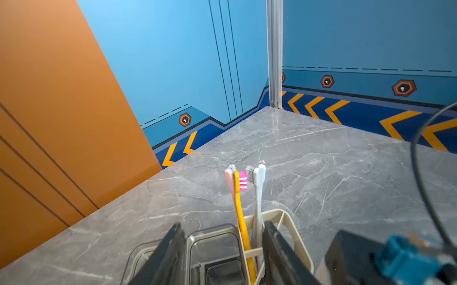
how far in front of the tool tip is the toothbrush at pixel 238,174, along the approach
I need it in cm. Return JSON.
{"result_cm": 9}

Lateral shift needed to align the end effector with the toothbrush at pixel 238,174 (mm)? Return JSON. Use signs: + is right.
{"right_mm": 18}

